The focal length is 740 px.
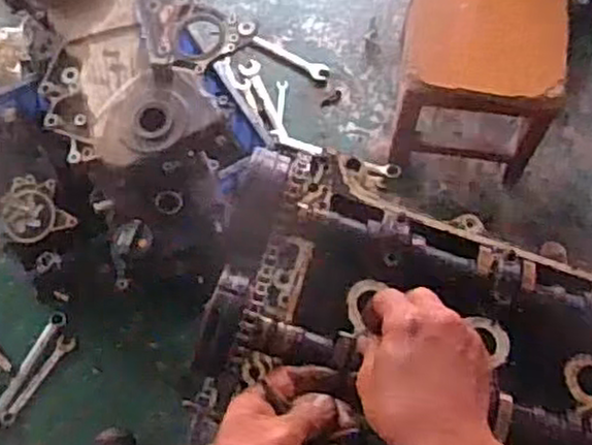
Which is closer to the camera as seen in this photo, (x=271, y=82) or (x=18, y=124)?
(x=18, y=124)

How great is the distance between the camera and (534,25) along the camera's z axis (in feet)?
3.496

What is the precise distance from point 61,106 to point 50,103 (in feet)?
0.069

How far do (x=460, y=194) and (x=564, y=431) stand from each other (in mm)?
778

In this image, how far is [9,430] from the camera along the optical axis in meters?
1.022

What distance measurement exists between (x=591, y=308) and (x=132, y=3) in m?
0.795

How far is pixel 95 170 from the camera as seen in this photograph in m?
1.009

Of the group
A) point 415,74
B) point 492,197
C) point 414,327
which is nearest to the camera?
point 414,327

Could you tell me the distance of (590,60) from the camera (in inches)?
51.48

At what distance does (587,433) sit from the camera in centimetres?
54.3

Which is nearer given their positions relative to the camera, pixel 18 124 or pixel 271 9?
pixel 18 124

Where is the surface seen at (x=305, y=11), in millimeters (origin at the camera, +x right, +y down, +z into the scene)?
(17, -391, 1371)

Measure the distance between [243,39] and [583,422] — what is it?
724mm

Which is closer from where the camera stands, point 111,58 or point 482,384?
point 482,384

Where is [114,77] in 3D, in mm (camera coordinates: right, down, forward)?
(-256, -204, 1023)

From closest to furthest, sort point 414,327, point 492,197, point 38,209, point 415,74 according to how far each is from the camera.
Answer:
point 414,327, point 38,209, point 415,74, point 492,197

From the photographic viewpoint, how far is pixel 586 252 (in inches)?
48.10

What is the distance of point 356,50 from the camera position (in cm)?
135.5

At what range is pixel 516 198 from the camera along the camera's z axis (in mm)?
1279

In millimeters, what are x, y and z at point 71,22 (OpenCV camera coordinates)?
(-349, -311, 1119)

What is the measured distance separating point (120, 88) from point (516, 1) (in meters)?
0.569

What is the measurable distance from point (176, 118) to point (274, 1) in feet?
1.554

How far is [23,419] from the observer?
1.034m
